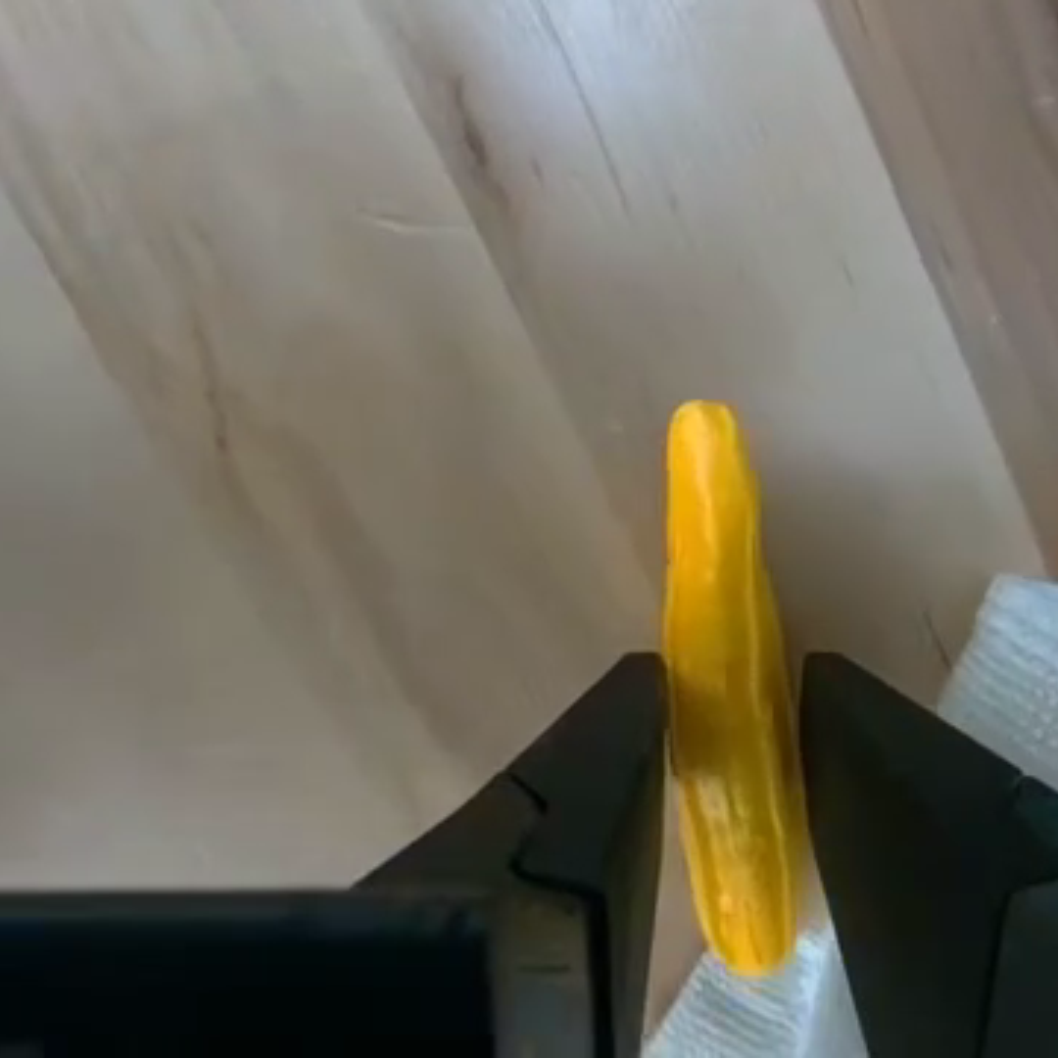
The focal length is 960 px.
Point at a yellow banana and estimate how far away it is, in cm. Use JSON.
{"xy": [730, 695], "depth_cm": 10.4}
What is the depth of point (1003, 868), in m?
0.061
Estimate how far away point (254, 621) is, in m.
0.112
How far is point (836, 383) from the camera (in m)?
0.111
